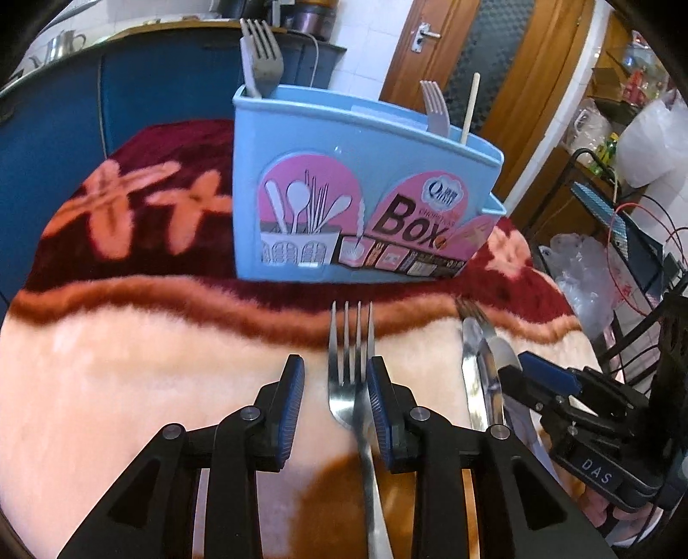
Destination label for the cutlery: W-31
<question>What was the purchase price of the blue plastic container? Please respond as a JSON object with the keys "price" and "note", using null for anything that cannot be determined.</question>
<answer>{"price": null, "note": "The purchase price cannot be determined from the photo."}</answer>
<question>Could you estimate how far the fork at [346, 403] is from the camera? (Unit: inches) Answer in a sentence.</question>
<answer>I'd estimate 4.9 in.</answer>
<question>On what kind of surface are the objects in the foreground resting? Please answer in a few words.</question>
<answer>A fuzzy, patterned cloth.</answer>
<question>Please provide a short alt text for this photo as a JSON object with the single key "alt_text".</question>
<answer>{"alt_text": "A robotic gripper positioned over a fork in front of a light blue cutlery box, with more cutlery lying to the right."}</answer>
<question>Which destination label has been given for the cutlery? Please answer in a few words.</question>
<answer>W-31</answer>
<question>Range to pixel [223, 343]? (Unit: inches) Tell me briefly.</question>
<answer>5.0 in, roughly.</answer>
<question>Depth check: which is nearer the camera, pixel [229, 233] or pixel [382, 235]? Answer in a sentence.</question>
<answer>I'd say pixel [382, 235].</answer>
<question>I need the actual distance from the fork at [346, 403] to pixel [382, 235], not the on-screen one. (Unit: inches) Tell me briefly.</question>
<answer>Estimated: 3.7 in.</answer>
